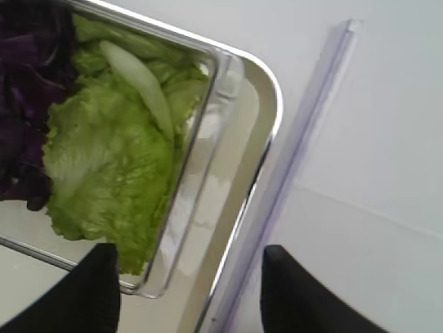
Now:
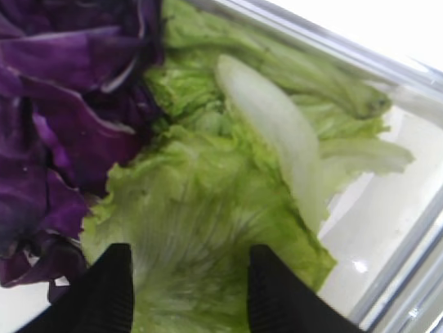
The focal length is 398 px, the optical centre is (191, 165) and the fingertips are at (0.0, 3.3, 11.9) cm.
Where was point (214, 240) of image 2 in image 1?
[116, 148]
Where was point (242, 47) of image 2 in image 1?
[114, 36]
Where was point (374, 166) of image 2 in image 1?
[195, 96]
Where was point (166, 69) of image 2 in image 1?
[81, 53]
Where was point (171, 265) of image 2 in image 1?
[95, 168]
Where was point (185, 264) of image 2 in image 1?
[102, 166]
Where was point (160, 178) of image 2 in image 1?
[81, 112]
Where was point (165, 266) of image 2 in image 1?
[92, 169]
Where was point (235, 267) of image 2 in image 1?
[130, 162]
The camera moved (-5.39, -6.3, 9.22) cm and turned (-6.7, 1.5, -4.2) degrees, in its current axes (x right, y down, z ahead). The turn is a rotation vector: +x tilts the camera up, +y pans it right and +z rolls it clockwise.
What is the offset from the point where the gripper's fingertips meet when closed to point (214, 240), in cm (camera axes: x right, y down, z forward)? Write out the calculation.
Same point in image 1: (116, 148)
Lens distortion: small
Without the rotation = (116, 148) rotated by (6.7, -1.5, 4.2) degrees = (107, 95)
Shift in y = 95 - 240 = -145 px
Pixels from centre = 95 - 165 = -70 px
Depth = (focal length * move down - pixels from centre * move ahead) / shift = (398 * (-6.3) - (-70) * 9.22) / (-145) = (-2507.4 - (-645.4)) / (-145) = -1862 / (-145) = 12.8 cm
Right of the camera = (x - centre x) * depth / focal length = (214 - 191) * 12.8 / 398 = 0.7 cm
Down from the camera = (y - centre y) * depth / focal length = (240 - 165) * 12.8 / 398 = 2.4 cm
From the fingertips = (right, down, depth) - fingertips = (0.7, 2.4, 12.8) - (0.0, 3.3, 11.9) = (0.7, -0.9, 0.9) cm
Between the fingers? maybe
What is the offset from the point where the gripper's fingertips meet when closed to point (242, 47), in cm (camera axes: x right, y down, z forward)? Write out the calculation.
Same point in image 1: (114, 36)
Lens distortion: small
Without the rotation = (114, 36) rotated by (6.7, -1.5, 4.2) degrees = (111, -25)
Shift in x = 111 - 242 = -131 px
Pixels from centre = 111 - 191 = -80 px
Depth = (focal length * move right - pixels from centre * move ahead) / shift = (398 * (-5.39) - (-80) * 9.22) / (-131) = (-2145.22 - (-737.6)) / (-131) = -1407.62 / (-131) = 10.7 cm
Right of the camera = (x - centre x) * depth / focal length = (242 - 191) * 10.7 / 398 = 1.4 cm
Down from the camera = (y - centre y) * depth / focal length = (47 - 165) * 10.7 / 398 = -3.2 cm
From the fingertips = (right, down, depth) - fingertips = (1.4, -3.2, 10.7) - (0.0, 3.3, 11.9) = (1.4, -6.5, -1.2) cm
Between the fingers? no
